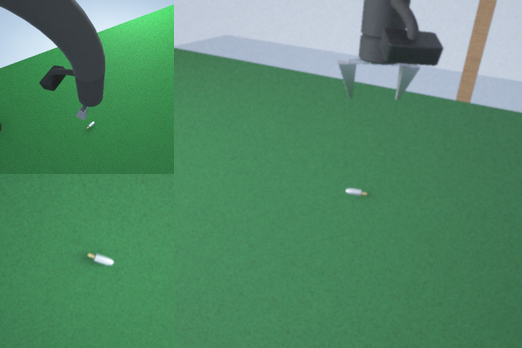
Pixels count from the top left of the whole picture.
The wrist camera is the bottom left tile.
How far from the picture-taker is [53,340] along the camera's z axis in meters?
0.323

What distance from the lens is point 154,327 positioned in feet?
1.072

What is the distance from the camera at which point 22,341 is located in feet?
1.049

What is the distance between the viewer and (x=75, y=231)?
26.9 centimetres

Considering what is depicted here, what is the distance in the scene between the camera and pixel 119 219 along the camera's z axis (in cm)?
26.7

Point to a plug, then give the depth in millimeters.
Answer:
(101,259), 271 millimeters

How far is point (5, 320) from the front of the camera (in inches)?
12.04

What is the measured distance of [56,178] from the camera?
247 mm
